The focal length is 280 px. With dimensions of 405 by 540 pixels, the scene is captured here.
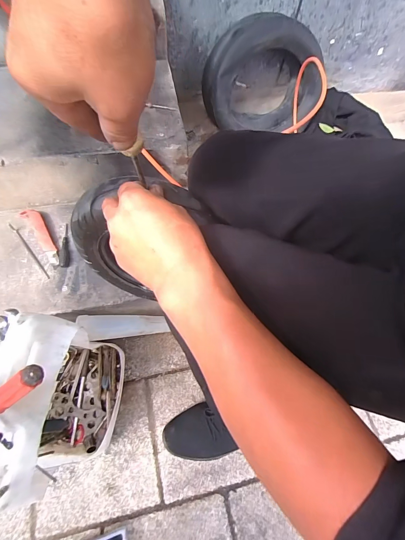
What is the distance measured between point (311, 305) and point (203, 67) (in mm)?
932

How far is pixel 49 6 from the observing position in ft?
0.432

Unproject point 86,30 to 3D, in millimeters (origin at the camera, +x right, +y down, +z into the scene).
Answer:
(-55, -114, 134)

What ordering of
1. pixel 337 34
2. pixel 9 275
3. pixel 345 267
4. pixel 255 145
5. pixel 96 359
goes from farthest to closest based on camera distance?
pixel 337 34
pixel 96 359
pixel 9 275
pixel 255 145
pixel 345 267

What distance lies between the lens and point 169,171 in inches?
24.50

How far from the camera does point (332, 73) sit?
1.031 metres

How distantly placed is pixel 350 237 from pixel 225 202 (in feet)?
0.602

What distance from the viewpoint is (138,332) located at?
61.8 centimetres

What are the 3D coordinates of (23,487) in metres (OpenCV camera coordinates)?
(-0.212, 0.256, 0.335)

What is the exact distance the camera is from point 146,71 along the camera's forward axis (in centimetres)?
16.1

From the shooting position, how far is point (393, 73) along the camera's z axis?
1069 millimetres

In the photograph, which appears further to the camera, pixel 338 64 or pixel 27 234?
pixel 338 64

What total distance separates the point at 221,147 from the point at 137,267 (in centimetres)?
20.6

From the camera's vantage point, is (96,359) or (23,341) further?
(96,359)

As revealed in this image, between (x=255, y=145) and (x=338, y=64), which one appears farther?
(x=338, y=64)

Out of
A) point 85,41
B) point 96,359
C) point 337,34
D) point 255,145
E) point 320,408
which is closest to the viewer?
point 85,41

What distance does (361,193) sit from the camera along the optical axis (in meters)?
0.372

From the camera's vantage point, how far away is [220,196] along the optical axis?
37.4 centimetres

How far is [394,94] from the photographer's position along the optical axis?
1140mm

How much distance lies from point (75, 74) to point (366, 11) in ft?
3.746

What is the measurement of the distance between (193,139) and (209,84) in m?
0.182

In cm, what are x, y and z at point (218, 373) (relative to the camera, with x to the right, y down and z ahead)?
(1.2, 7.8, 21.4)

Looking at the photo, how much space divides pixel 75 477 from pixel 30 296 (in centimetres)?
38.4
